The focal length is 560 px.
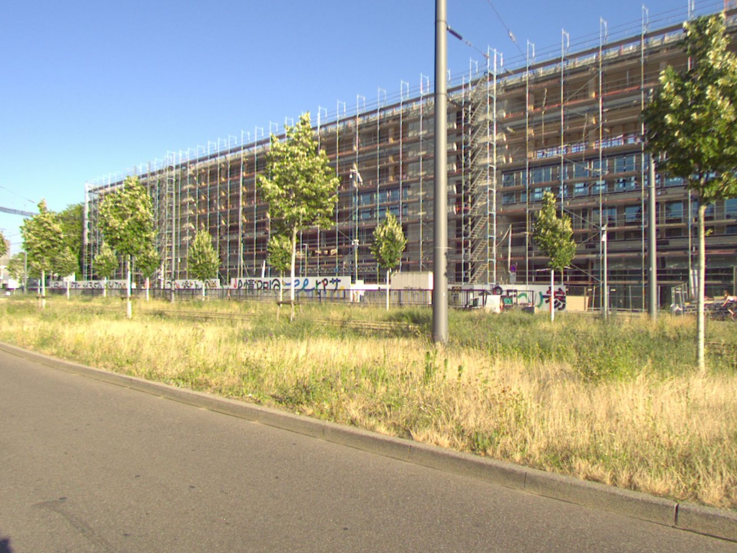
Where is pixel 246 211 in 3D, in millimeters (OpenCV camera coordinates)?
(-16401, -8566, 76236)

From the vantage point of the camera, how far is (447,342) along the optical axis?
1116 centimetres

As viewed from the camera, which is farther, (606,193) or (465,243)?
(465,243)

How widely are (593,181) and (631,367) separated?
136ft

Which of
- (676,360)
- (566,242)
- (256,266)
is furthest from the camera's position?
(256,266)

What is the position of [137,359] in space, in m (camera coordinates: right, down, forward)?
(-3.87, 1.36, 9.54)

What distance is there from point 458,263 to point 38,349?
43.1 meters

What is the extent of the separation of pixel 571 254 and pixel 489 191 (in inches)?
937

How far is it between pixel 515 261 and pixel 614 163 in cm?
1092

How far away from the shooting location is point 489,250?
51.7 metres

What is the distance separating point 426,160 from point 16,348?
4675 cm

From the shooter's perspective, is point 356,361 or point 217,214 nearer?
point 356,361

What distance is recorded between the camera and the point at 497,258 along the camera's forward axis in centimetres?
5116

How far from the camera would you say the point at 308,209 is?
15.5m

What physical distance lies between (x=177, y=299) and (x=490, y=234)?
2983 centimetres

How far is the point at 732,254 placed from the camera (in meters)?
38.1

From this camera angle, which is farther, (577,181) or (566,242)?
(577,181)

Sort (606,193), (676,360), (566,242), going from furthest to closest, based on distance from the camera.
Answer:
1. (606,193)
2. (566,242)
3. (676,360)

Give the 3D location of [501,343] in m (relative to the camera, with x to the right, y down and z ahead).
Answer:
(2.38, 1.15, 10.00)

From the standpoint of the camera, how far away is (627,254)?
4332 centimetres

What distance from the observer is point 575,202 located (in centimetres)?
4631

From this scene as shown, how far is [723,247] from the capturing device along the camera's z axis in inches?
1535

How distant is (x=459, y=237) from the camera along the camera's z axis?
58729mm
